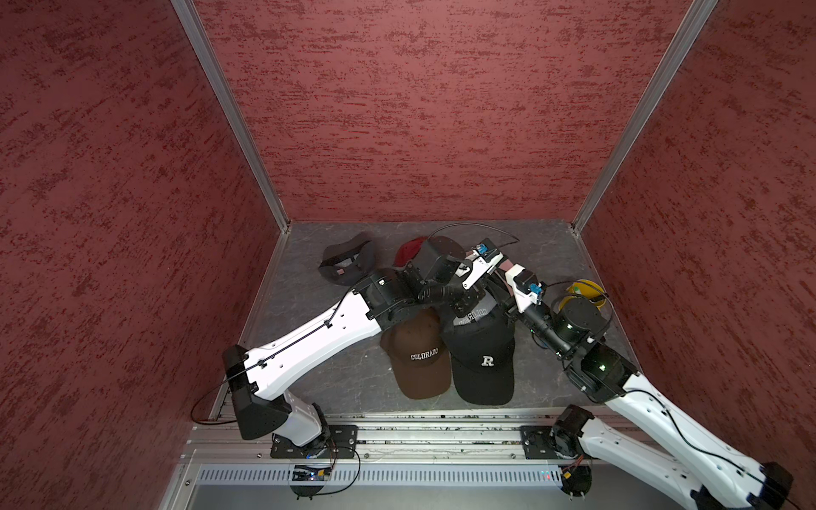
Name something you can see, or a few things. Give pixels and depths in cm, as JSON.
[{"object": "black baseball cap letter R", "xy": [487, 375], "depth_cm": 84.8}]
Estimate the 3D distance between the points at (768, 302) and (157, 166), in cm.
126.9
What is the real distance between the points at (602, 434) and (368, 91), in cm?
99.4
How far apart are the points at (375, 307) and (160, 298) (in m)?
0.55
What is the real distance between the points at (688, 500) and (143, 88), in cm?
122.3
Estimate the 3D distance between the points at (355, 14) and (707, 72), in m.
0.84
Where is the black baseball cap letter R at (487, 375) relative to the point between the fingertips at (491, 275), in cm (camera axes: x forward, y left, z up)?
18.8, -3.4, -29.0
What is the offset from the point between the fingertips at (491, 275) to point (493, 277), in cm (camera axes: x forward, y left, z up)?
-2.5, 0.2, -0.3
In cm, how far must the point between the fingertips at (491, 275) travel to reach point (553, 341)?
17.8
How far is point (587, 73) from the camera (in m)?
0.83
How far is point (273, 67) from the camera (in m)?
0.82
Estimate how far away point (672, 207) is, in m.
0.81
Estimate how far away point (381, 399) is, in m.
0.82
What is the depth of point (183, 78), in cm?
73.7
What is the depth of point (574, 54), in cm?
79.7
